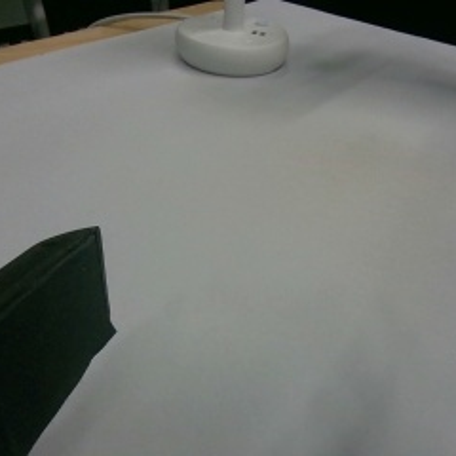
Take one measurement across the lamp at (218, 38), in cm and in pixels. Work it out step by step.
Physical size: about 11.2 cm
Opposite edges: (175, 38), (287, 38)
Size in the image = 287 - 175 = 112 px
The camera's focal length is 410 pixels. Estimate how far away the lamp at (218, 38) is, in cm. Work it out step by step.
Depth = focal length * physical size / size in the image = 410 * 11.2 / 112 = 41.0 cm
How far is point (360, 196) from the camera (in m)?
0.272
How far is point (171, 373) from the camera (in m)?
0.168
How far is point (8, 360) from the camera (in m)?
0.062
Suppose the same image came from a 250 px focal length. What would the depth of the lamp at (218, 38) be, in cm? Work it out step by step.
Depth = focal length * physical size / size in the image = 250 * 11.2 / 112 = 25.0 cm
